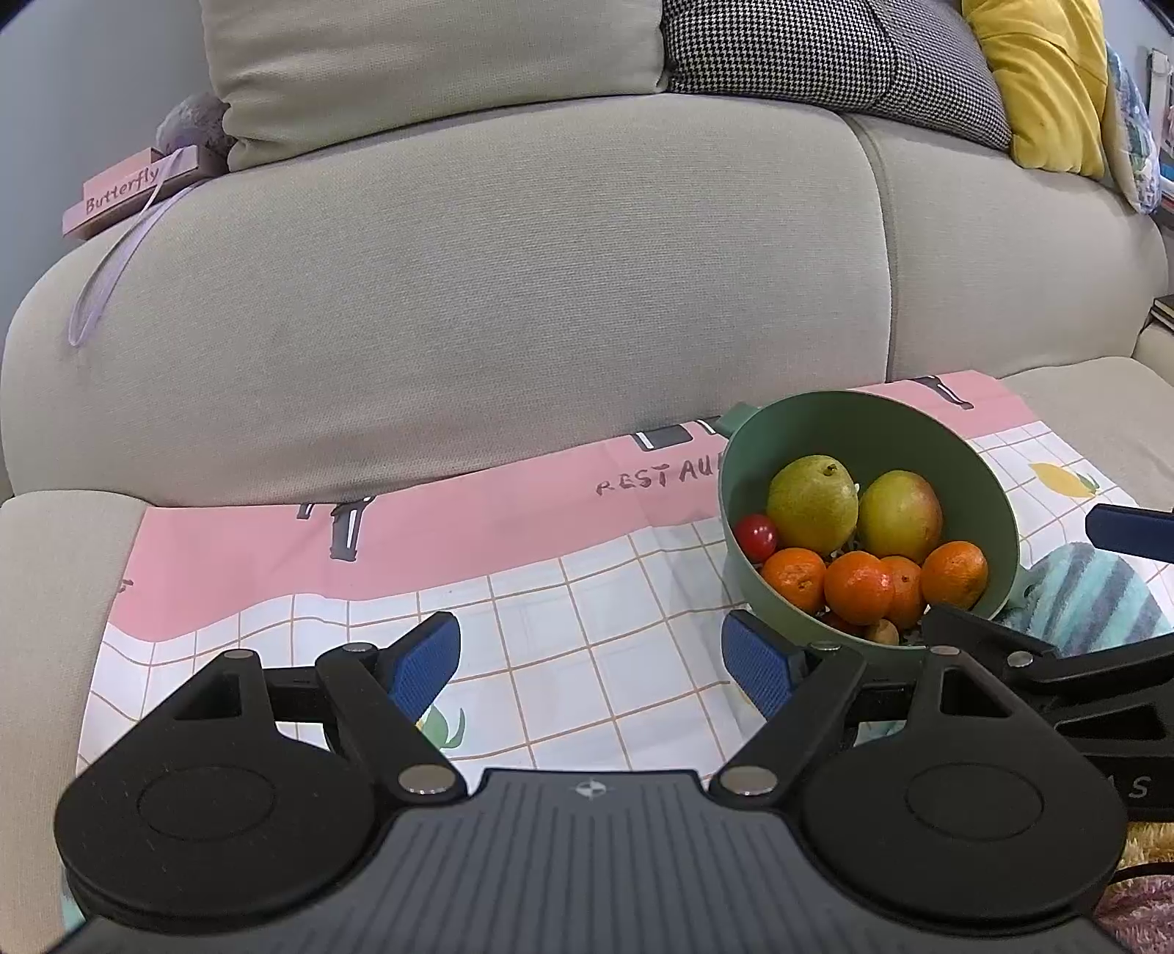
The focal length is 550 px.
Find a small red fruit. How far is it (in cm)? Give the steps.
Pixel: (756, 534)
Edges: (745, 516), (770, 556)
Size in pixels = sqrt((770 - 745)^2 + (556 - 516)^2) = 47 px
Real size: about 2.9 cm
Depth = focal length * real size / size in pixels = 550 * 2.9 / 47 = 33.9 cm
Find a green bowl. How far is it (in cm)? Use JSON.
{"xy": [874, 435], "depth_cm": 35.1}
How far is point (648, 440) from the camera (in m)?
0.44
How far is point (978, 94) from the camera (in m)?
0.39
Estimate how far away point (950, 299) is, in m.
0.48
